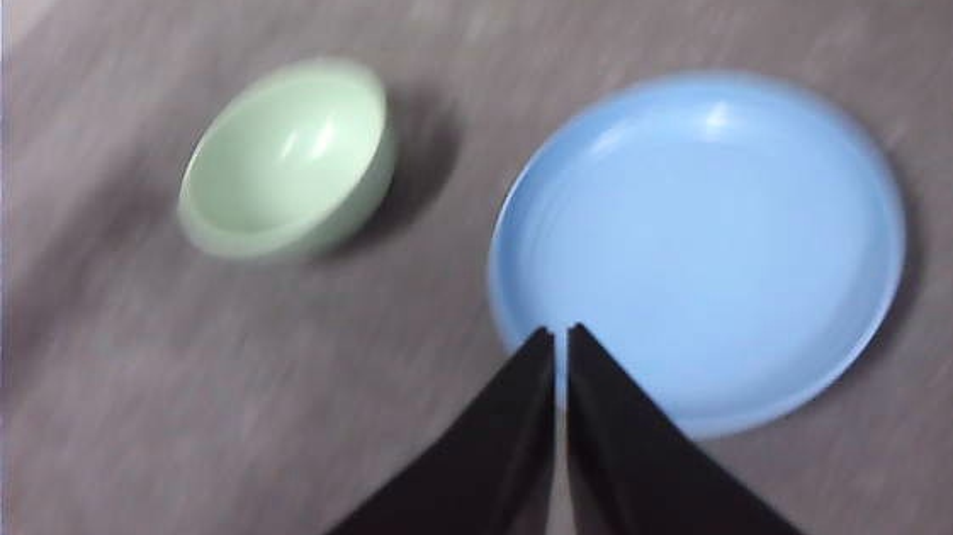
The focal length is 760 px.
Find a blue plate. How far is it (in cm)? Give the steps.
Location: (707, 219)
Endpoints: (522, 171), (881, 317)
Apparent span = sqrt((881 - 522)^2 + (317 - 171)^2) = 388 px
Actual span: about 20.0 cm
Depth = focal length * actual span / apparent span = 760 * 20.0 / 388 = 39.2 cm
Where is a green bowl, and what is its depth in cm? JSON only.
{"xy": [289, 170], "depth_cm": 52.1}
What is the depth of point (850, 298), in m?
0.35
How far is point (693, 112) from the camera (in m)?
0.44
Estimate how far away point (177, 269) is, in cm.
51.2
